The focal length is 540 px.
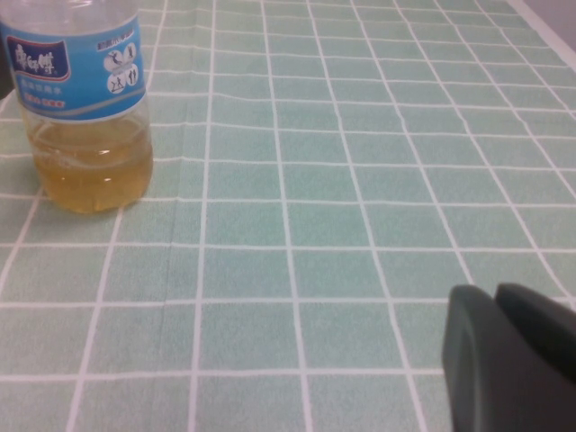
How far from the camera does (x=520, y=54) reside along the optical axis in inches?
17.29

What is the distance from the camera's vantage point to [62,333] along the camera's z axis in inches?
8.25

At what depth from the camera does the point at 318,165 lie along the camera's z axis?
0.306 m

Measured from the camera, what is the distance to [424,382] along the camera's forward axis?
0.204 meters

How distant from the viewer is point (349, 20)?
471 mm

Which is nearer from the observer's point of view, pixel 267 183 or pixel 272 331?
pixel 272 331

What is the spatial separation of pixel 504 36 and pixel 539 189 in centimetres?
22.0

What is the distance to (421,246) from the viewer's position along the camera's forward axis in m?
0.261

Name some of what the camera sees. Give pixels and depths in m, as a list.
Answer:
- yellow-liquid bottle [82,108]: 0.226 m

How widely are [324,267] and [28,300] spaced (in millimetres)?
123

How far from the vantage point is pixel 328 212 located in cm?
27.5

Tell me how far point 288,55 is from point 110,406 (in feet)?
0.978

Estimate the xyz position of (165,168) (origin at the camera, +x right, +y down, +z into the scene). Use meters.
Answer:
(-0.065, -0.032, 0.293)

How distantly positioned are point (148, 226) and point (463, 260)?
14.8 cm

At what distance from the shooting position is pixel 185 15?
45.3 centimetres

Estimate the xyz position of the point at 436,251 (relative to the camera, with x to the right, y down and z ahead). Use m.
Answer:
(0.071, 0.011, 0.259)

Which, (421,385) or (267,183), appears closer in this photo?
(421,385)
